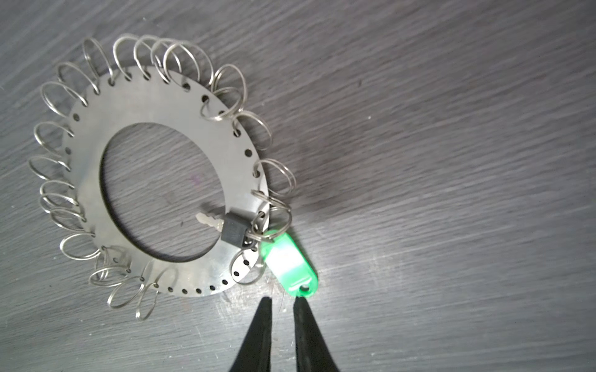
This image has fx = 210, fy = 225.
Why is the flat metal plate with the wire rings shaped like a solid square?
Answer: The plate isn't a solid square; it is round with a large opening in the middle.
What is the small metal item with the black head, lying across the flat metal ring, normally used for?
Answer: Opening a lock
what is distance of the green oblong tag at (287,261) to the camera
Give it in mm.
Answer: around 125 mm
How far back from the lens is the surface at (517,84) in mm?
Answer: around 90 mm
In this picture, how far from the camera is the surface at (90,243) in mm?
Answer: around 156 mm
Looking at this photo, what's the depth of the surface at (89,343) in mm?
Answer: around 188 mm
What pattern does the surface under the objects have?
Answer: Streaky wood grain
